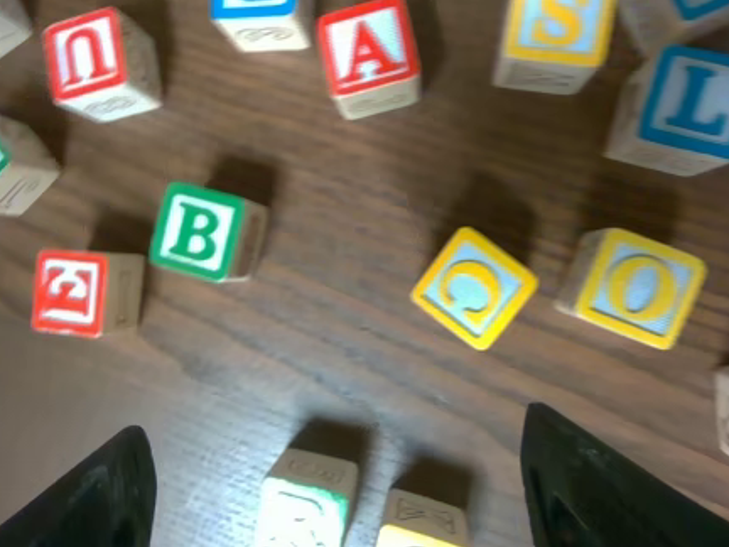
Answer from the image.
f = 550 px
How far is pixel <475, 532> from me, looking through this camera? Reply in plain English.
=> 20.8 centimeters, roughly.
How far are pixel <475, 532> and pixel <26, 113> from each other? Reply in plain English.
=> It comes to 25.2 centimeters.
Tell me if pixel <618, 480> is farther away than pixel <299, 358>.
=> No.
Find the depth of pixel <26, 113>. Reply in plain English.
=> Depth: 22.6 centimeters.
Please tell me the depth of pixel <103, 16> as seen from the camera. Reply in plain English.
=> Depth: 19.0 centimeters.
